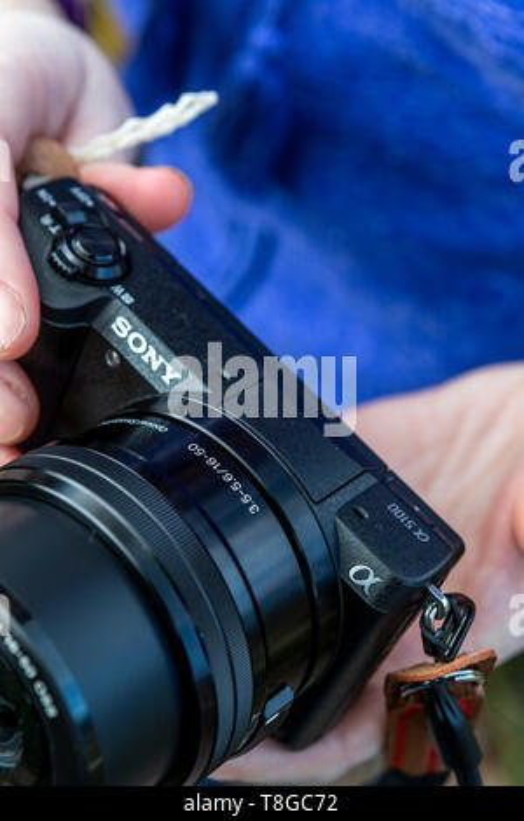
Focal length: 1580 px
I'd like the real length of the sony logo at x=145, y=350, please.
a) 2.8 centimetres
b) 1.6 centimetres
b

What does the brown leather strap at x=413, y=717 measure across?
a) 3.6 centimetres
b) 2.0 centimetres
b

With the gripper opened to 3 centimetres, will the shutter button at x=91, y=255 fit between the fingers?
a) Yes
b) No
a

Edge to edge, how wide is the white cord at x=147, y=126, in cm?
0.5 centimetres.

